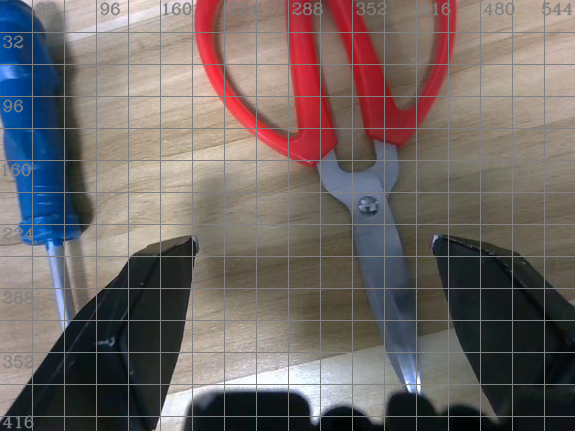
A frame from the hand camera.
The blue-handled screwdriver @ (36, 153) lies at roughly 11.9 cm from the camera.
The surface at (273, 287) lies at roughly 12.1 cm from the camera.
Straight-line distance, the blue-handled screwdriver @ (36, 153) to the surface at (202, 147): 5.5 cm.
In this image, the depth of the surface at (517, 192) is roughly 11.6 cm.
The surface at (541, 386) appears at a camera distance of 6.4 cm.
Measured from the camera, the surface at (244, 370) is 12.0 cm away.
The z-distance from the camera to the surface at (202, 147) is 13.0 cm.
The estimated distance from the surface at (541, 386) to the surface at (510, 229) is 6.4 cm.
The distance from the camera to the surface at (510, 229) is 11.5 cm.
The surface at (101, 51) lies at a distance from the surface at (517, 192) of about 16.3 cm.
